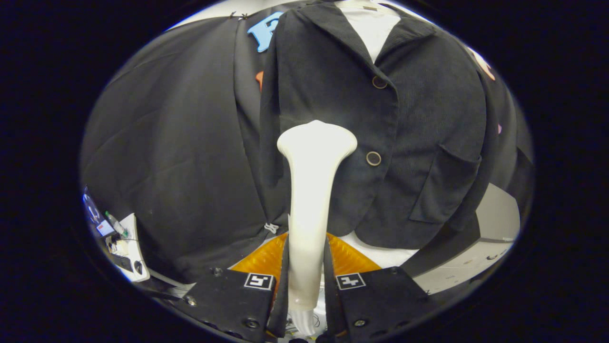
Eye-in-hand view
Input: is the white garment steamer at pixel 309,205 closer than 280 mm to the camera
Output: yes
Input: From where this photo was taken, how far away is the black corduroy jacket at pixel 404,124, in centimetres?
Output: roughly 16.3 cm
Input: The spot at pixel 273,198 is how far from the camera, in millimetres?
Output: roughly 1209 mm
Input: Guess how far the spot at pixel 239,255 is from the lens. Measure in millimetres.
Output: roughly 1099 mm
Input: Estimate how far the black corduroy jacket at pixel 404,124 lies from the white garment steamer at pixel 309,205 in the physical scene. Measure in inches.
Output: roughly 6.6 in
